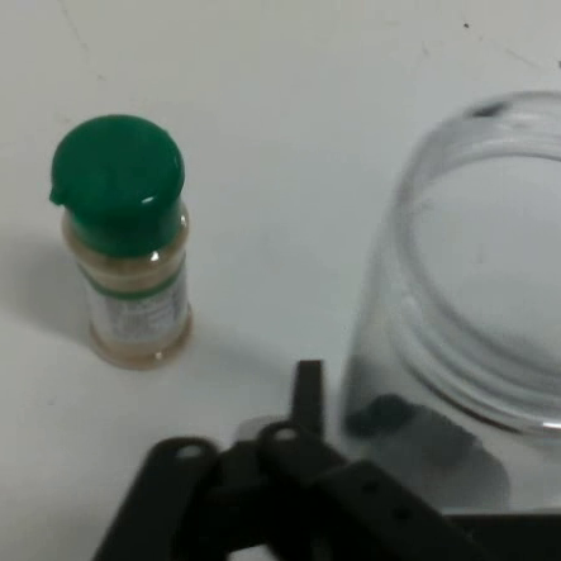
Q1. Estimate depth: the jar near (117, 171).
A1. Roughly 22 centimetres

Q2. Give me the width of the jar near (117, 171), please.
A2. Roughly 4 centimetres

